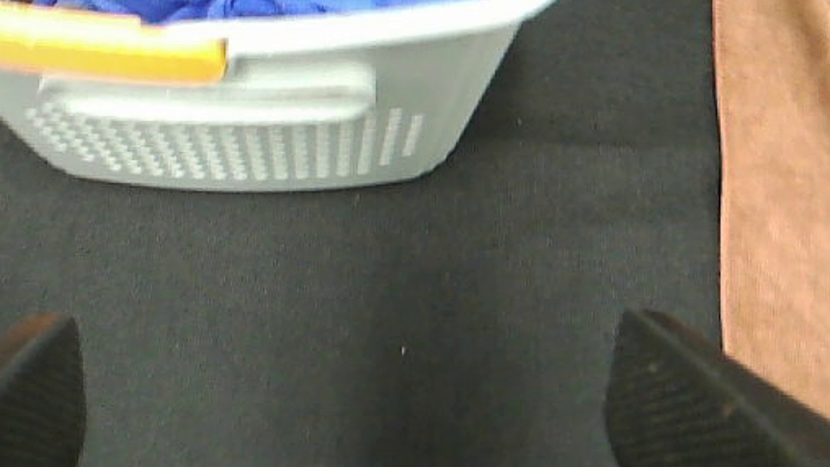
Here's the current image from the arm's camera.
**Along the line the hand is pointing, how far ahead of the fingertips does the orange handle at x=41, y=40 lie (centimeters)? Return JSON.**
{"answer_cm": 15.0}

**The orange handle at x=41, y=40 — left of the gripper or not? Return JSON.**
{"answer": true}

